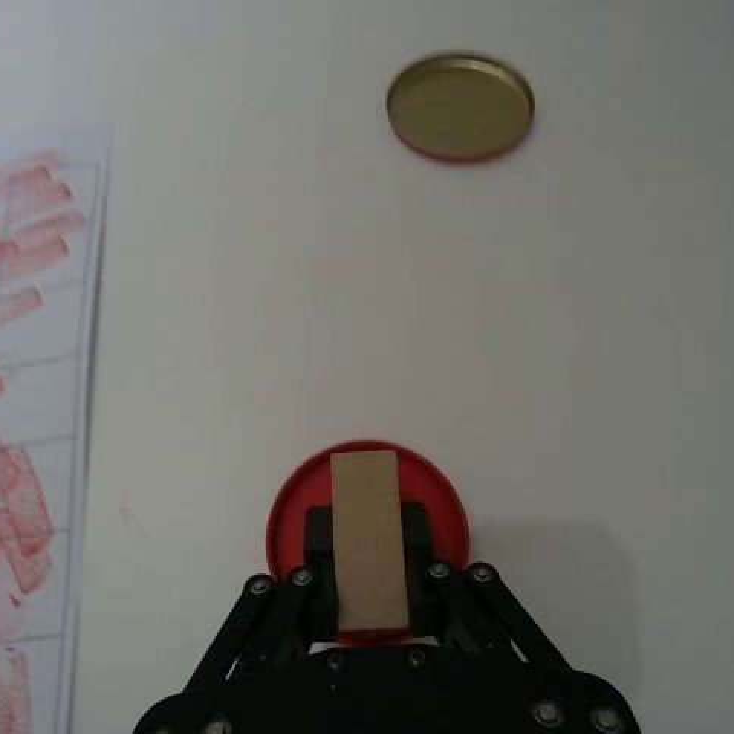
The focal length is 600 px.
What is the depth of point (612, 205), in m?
0.25
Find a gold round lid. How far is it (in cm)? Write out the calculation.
Position in the image: (462, 107)
Edges: (387, 107), (534, 107)
Size in the image = 534 - 387 = 147 px
Actual size ≈ 6.6 cm
Depth = focal length * actual size / size in the image = 600 * 6.6 / 147 = 26.9 cm
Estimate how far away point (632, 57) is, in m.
0.28
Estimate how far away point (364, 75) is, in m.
0.29
